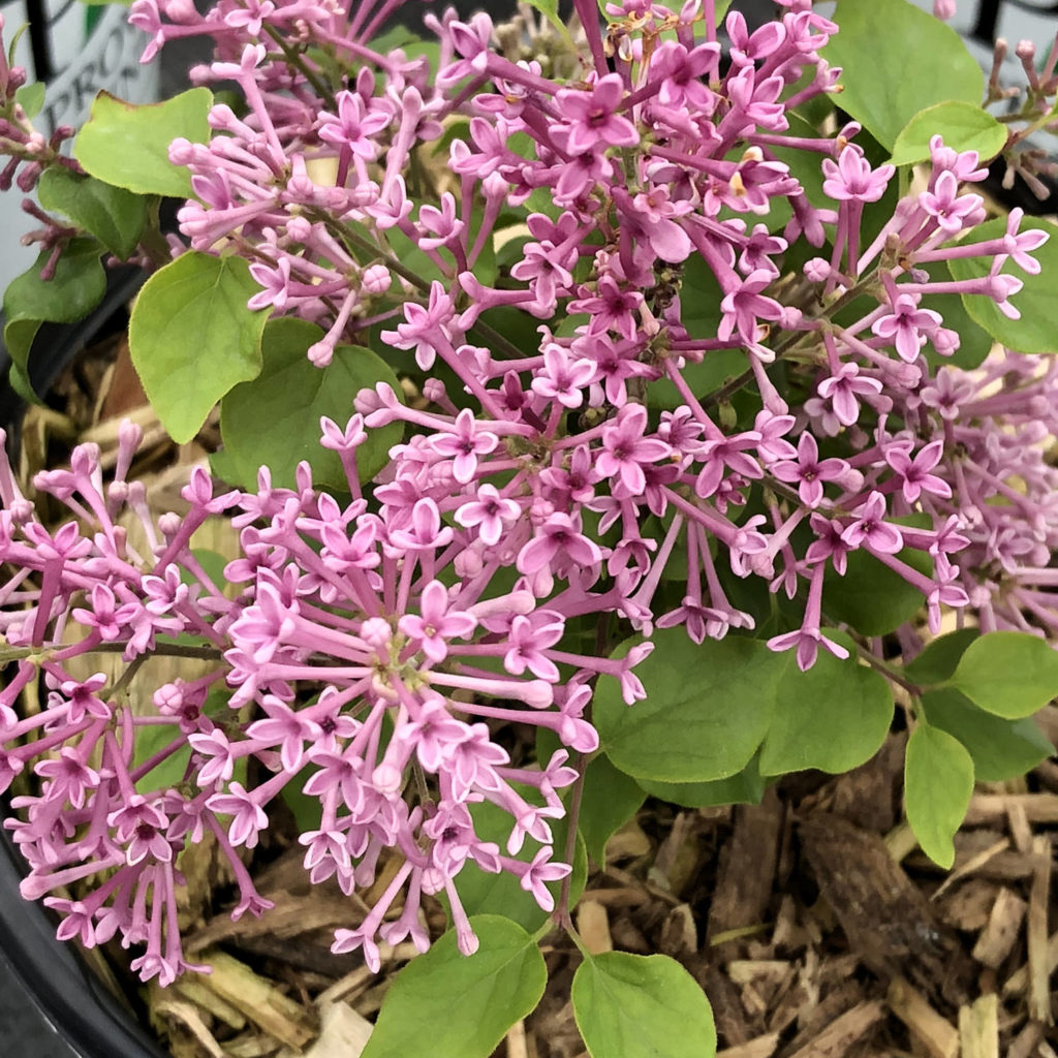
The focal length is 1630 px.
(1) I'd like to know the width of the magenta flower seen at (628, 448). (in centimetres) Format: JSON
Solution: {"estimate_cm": 0.9}
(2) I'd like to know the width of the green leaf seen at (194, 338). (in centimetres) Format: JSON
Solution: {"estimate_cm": 2.1}
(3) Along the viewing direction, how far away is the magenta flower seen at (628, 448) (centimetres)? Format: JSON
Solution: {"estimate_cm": 23.5}
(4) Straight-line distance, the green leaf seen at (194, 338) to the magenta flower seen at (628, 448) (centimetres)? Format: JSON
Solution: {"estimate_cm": 7.4}
